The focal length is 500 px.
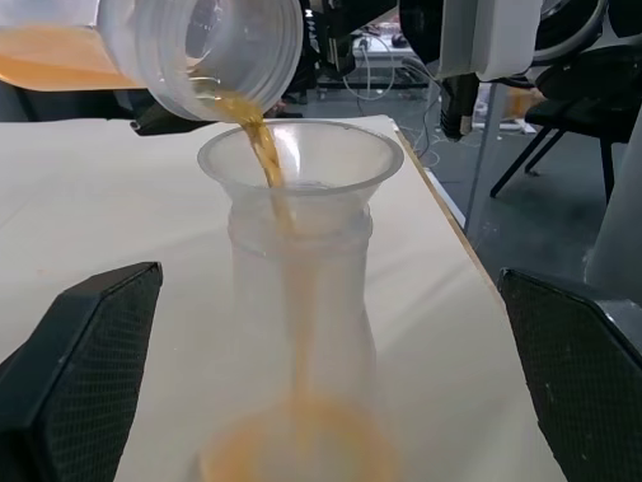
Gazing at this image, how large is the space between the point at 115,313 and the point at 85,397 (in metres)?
0.01

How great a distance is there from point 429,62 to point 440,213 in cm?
26.8

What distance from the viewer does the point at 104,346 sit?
7.0cm

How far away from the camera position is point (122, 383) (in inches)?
2.98

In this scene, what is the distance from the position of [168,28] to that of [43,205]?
32.8cm

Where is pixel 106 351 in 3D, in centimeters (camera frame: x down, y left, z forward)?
(1.6, 3.1, 7.0)

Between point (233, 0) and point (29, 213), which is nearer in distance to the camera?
point (233, 0)

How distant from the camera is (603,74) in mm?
313

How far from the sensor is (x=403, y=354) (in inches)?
10.16

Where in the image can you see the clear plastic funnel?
(301, 168)

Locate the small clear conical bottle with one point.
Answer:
(299, 389)

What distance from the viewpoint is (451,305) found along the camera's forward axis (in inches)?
11.95

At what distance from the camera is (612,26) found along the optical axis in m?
0.30

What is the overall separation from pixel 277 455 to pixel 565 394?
149 millimetres

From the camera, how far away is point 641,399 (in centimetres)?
6.4

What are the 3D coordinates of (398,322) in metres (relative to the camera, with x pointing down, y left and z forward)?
(0.046, -0.044, 0.285)

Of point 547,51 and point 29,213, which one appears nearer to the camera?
point 547,51

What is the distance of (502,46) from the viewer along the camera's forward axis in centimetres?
13.4

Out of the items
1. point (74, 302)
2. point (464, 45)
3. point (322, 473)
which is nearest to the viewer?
point (74, 302)
